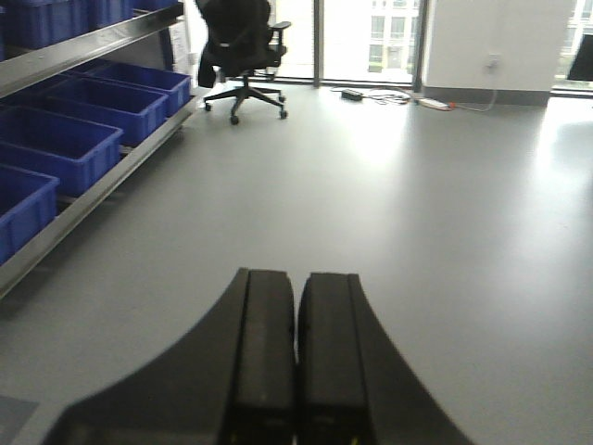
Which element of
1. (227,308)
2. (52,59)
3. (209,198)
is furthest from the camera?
(209,198)

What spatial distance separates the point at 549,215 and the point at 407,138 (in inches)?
39.60

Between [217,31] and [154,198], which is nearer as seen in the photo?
[154,198]

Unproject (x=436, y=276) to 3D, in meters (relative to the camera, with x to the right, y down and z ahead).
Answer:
(0.534, 0.260, 1.626)

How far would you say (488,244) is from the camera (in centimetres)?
179.3

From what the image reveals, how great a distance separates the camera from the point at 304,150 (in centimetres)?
266.5

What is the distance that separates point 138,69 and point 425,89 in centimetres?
205.9

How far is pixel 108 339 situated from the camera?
1397 millimetres

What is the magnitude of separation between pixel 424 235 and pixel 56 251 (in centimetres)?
145.5

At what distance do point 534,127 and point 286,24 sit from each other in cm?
171.6

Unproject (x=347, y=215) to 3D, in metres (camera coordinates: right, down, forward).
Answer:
(0.275, 0.055, 2.010)

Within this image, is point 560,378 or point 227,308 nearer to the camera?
point 227,308

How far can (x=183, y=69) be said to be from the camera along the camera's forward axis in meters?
3.15

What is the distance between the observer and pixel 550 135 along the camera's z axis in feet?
8.97

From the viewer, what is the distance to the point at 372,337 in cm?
9.1

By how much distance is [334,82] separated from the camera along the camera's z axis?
3.82 metres

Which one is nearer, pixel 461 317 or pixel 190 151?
pixel 461 317

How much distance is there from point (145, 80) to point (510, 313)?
2.29 m

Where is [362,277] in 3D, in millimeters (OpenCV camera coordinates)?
(275, 264, 1629)

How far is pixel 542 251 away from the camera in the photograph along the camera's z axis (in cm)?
173.9

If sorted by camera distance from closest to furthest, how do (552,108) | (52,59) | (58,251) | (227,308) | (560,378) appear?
(227,308)
(560,378)
(52,59)
(58,251)
(552,108)

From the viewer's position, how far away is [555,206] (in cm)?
203.4

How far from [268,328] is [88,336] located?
4.902ft
